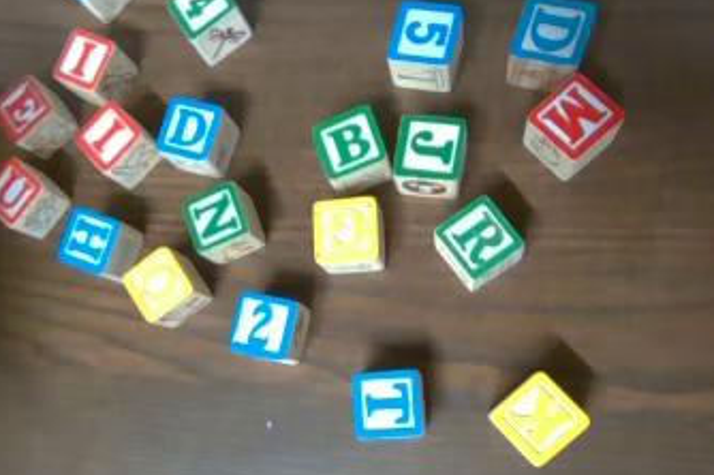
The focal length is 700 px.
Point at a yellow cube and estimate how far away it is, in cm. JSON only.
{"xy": [537, 416], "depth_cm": 29.6}
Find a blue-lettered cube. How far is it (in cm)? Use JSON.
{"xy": [272, 319], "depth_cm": 33.4}
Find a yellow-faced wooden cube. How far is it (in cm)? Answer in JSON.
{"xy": [163, 283], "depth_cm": 35.3}
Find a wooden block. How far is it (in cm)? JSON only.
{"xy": [576, 118], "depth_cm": 30.3}
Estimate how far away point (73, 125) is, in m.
0.40
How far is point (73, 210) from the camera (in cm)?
37.1
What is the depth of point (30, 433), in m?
0.40
